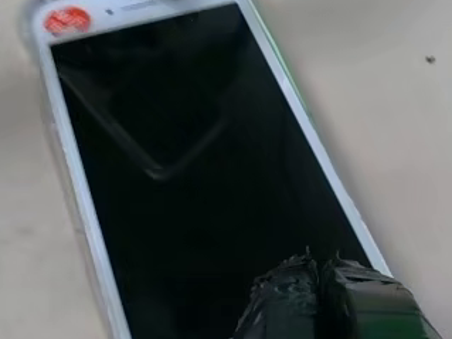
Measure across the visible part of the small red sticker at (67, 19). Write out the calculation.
True size ~ 1.2 cm
Edges: (44, 23), (90, 17)
Size in the image = sqrt((90 - 44)**2 + (23 - 17)**2) = 46 px
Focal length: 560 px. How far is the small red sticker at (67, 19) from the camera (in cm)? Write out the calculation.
Distance = focal length * true size / size in the image = 560 * 1.2 / 46 = 14.6 cm
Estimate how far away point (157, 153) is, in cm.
13.1
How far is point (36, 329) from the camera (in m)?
0.115
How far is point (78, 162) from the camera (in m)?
0.130
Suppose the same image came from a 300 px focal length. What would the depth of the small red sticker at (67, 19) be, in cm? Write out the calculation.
Distance = focal length * true size / size in the image = 300 * 1.2 / 46 = 7.8 cm
